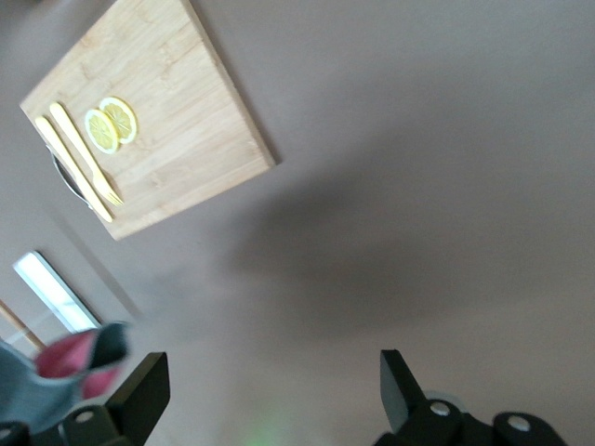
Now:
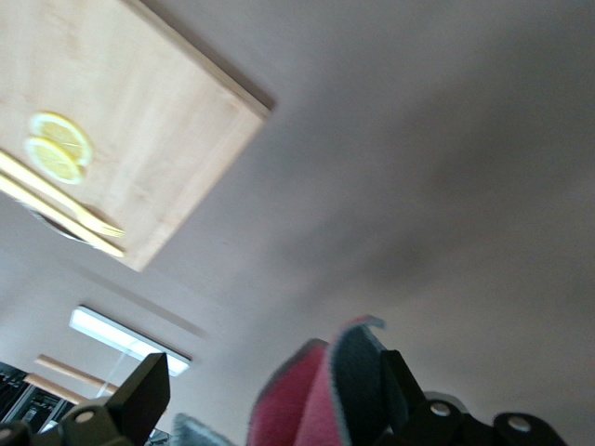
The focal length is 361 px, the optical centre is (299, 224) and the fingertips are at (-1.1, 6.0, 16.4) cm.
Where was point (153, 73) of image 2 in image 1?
[211, 110]
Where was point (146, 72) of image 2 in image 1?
[206, 107]
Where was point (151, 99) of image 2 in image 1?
[200, 124]
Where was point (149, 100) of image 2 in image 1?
[199, 124]
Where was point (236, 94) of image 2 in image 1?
[260, 147]
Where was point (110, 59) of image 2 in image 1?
[186, 88]
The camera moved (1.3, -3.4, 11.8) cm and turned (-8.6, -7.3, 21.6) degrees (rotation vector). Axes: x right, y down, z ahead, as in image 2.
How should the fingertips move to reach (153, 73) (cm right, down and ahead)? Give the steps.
Same point in image 1: (211, 110)
Lens distortion: small
Without the rotation = (211, 110) rotated by (8.6, 7.3, -21.6) degrees = (208, 87)
Parallax in x = 208 - 153 = 55 px
Pixels from centre = 208 - 299 = -91 px
Depth = (focal length × move right - pixels from centre × move ahead) / parallax = (361 × 1.3 - (-91) × 11.8) / 55 = (469.3 - (-1073.8)) / 55 = 1543.1 / 55 = 28.1 cm
Right of the camera = (x - centre x) × depth / focal length = (153 - 299) × 28.1 / 361 = -11.4 cm
Down from the camera = (y - centre y) × depth / focal length = (73 - 224) × 28.1 / 361 = -11.8 cm
Offset = (right, down, depth) - fingertips = (-11.4, -11.8, 28.1) - (-1.1, 6.0, 16.4) = (-10.3, -17.8, 11.7) cm
Between the fingers? no
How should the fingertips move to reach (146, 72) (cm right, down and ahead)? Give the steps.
Same point in image 1: (206, 107)
Lens distortion: small
Without the rotation = (206, 107) rotated by (8.6, 7.3, -21.6) degrees = (202, 86)
Parallax in x = 202 - 146 = 56 px
Pixels from centre = 202 - 299 = -97 px
Depth = (focal length × move right - pixels from centre × move ahead) / parallax = (361 × 1.3 - (-97) × 11.8) / 56 = (469.3 - (-1144.6)) / 56 = 1613.9 / 56 = 28.8 cm
Right of the camera ≈ -12.4 cm
Down from the camera ≈ -12.2 cm
Offset = (right, down, depth) - fingertips = (-12.4, -12.2, 28.8) - (-1.1, 6.0, 16.4) = (-11.3, -18.2, 12.4) cm
Between the fingers? no
